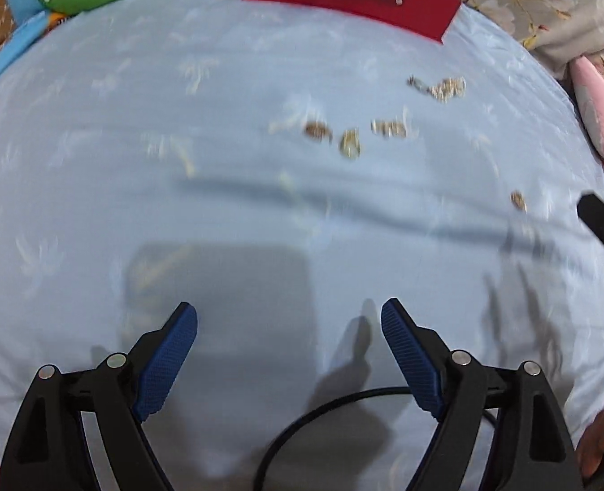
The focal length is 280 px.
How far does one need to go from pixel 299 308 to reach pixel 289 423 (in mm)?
55

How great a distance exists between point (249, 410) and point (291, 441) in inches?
0.96

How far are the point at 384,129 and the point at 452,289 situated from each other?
122mm

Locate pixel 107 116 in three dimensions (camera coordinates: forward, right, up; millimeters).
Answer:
(153, -146, 95)

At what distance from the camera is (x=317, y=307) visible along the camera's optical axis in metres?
0.129

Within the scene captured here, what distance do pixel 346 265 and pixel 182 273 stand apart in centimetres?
8.1

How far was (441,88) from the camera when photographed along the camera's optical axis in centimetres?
23.0

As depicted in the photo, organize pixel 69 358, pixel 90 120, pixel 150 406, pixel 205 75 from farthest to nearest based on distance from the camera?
pixel 205 75 > pixel 90 120 > pixel 69 358 > pixel 150 406

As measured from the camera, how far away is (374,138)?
18.0 centimetres

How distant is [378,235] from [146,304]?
0.411ft

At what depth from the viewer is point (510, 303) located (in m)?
0.144

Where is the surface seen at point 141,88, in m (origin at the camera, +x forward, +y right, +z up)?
(0.169, -0.130, 0.126)

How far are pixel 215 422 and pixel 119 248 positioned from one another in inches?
3.85

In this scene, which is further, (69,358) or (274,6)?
(274,6)

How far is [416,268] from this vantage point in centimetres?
14.5

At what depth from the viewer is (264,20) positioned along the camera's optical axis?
0.800 ft

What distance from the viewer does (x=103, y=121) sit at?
0.495ft

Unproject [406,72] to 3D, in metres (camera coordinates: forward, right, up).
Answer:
(0.235, 0.114, 0.180)

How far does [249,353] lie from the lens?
11.5 cm

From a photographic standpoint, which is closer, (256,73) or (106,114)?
(106,114)

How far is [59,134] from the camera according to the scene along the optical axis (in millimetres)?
140

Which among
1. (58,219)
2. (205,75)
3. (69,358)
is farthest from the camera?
(205,75)

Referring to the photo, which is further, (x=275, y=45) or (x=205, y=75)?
(x=275, y=45)
